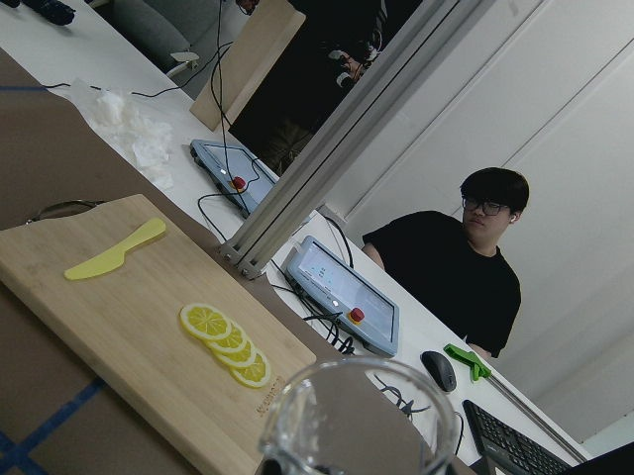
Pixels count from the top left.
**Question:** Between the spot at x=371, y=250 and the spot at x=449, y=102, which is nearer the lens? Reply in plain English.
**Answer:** Measured from the camera, the closer of the spot at x=449, y=102 and the spot at x=371, y=250 is the spot at x=371, y=250.

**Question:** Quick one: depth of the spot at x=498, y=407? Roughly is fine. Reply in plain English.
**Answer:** From where the picture was taken, the spot at x=498, y=407 is about 118 cm away.

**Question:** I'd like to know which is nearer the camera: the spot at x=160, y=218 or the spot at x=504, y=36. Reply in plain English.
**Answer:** Of the spot at x=160, y=218 and the spot at x=504, y=36, nearest the camera position is the spot at x=160, y=218.

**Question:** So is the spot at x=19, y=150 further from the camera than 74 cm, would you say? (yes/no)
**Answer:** no

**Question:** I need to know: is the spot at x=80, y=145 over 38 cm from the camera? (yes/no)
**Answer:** yes

